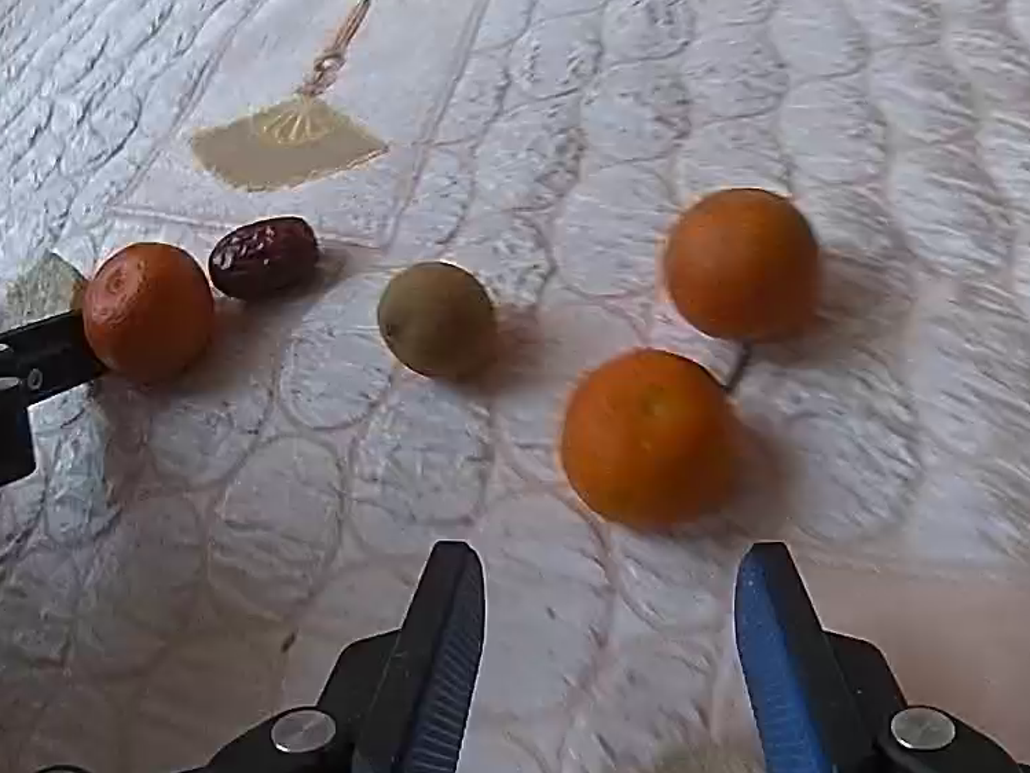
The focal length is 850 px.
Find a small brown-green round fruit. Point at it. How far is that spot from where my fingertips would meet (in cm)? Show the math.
Where the fingertips would meet: pixel (600, 589), depth ≈ 12.9 cm
Small brown-green round fruit: pixel (439, 318), depth ≈ 17.1 cm
Ahead = object depth - fingertip depth = 17.1 - 12.9 = 4.2 cm
Right of the fingertips ≈ -3.3 cm
Down from the fingertips ≈ -4.4 cm
Total distance = √(ahead² + right² + down²) = √(4.2² + (-3.3)² + (-4.4)²) = 6.9 cm
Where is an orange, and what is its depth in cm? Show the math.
Position in the image: (645, 443)
Edges: (648, 350), (648, 528)
Span in the image = 528 - 350 = 178 px
Real span ≈ 3.2 cm
Depth = focal length · real span / span in the image = 850 · 3.2 / 178 = 15.3 cm
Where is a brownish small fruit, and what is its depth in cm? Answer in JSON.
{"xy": [149, 306], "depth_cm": 17.9}
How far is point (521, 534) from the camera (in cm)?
16.1
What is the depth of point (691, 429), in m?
0.144
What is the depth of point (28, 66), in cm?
31.8
